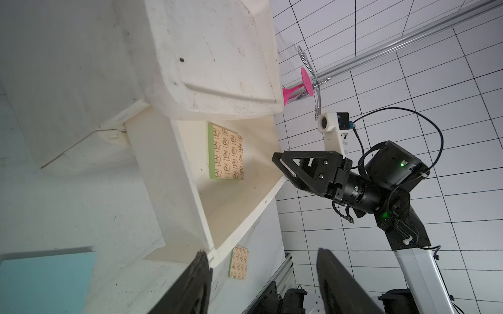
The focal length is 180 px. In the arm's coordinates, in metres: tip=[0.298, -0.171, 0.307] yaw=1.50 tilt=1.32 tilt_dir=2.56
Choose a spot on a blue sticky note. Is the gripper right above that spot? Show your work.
Blue sticky note: at (51, 281)
Where the gripper would land: (52, 265)
Gap right in the image ≈ 0.006 m
Gap up in the image ≈ -0.016 m
Image right, in the arm's axes = (cos(yaw), sin(yaw)) = (cos(1.50), sin(1.50)) = (0.071, 0.997)
Image up, in the arm's axes = (-sin(yaw), cos(yaw)) = (-0.997, 0.071)
Move = gap right * image right + gap up * image up = 0.006 * (0.071, 0.997) + (-0.016) * (-0.997, 0.071) = (0.016, 0.005) m
Target = tip + move = (0.298, -0.171) + (0.016, 0.005) = (0.314, -0.166) m
Distance to move = sqrt(0.016^2 + 0.005^2) = 0.017 m
Lined up (within 0.02 m)? 0.017 < 0.02, so yes
